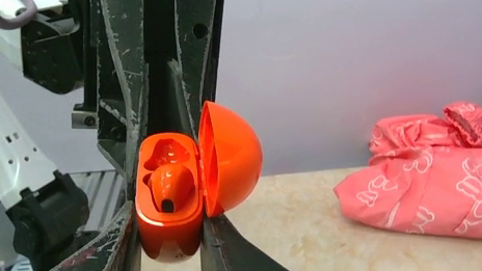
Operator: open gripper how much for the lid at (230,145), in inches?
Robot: 0.8 in
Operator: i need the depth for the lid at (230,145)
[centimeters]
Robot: 11.8 cm
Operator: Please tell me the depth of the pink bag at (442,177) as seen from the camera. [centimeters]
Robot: 54.6 cm
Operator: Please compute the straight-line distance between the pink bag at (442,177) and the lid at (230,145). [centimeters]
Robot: 54.3 cm
